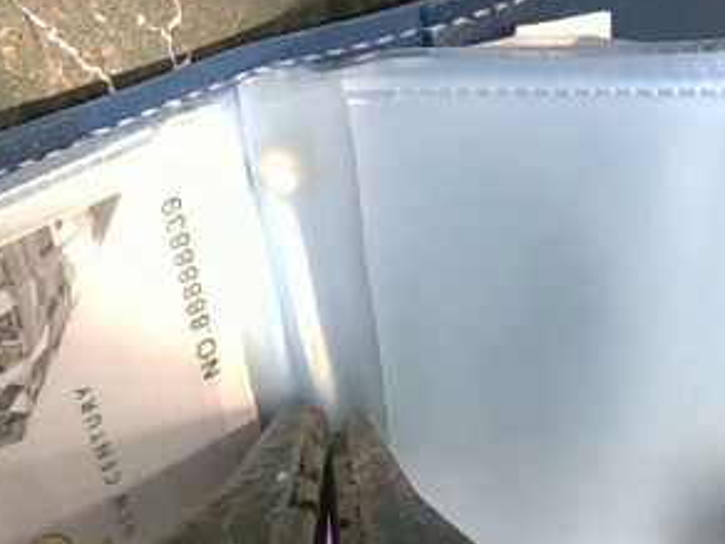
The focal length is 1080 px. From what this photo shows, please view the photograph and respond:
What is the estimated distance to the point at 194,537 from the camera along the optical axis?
0.309ft

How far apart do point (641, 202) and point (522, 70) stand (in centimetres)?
1.9

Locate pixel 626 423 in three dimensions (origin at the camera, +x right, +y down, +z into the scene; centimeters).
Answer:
(3.2, 1.8, 13.0)

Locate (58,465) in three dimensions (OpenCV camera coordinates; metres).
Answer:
(-0.034, 0.022, 0.120)

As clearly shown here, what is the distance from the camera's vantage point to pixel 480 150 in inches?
4.75

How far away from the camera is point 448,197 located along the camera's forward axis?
0.408ft

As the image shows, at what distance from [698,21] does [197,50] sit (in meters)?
0.07

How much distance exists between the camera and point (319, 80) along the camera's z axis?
0.12 meters

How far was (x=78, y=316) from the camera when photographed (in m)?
0.12

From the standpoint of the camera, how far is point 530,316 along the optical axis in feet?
0.42

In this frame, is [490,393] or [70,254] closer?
[70,254]

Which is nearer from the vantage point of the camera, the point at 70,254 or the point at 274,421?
the point at 70,254

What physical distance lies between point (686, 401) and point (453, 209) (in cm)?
3.5

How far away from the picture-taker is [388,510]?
102 millimetres

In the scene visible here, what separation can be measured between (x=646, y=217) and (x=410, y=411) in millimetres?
41

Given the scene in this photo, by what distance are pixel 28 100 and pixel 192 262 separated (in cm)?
2.5

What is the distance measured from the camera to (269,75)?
0.405 ft

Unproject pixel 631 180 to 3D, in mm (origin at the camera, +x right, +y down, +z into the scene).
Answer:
(29, -10, 116)

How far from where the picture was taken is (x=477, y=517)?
5.73 inches

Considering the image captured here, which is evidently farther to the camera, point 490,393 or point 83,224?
point 490,393
